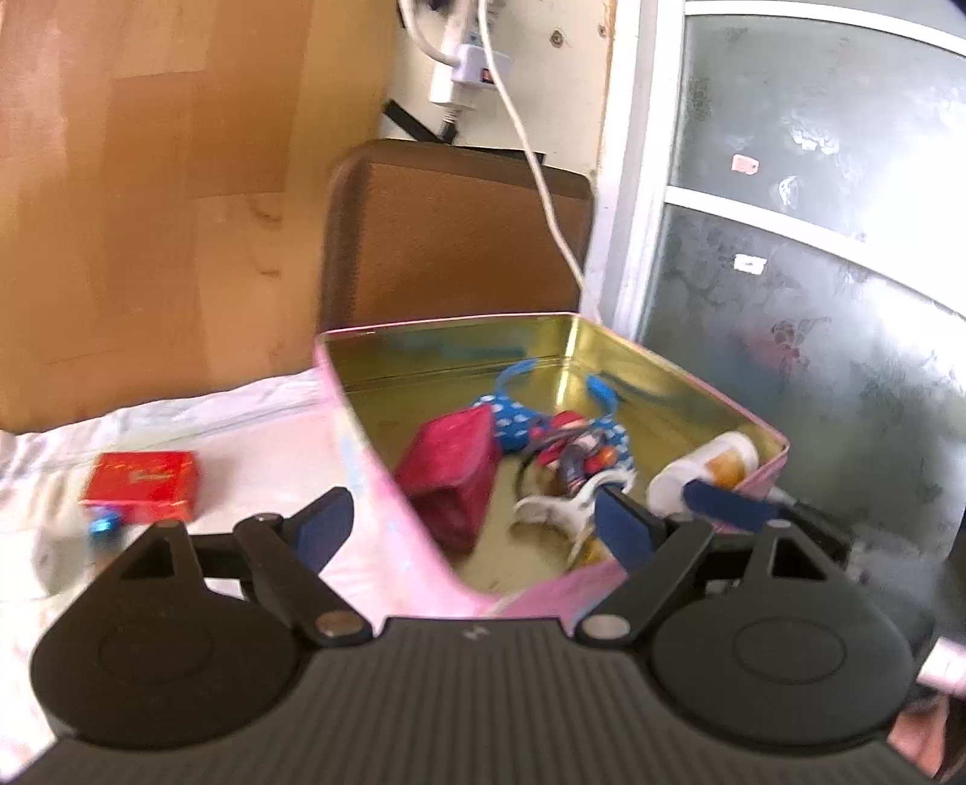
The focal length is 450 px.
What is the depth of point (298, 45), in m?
0.30
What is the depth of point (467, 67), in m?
0.35
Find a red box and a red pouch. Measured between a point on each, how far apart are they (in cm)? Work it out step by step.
Red box: pixel (145, 486), depth ≈ 25.1 cm
Red pouch: pixel (447, 467), depth ≈ 27.4 cm
Gap across the image ≈ 21.4 cm
Depth gap = 27.4 - 25.1 = 2.3 cm
Straight-line distance = sqrt(gap across the image^2 + depth gap^2) = sqrt(21.4^2 + 2.3^2) = 21.5 cm
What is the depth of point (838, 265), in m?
0.34
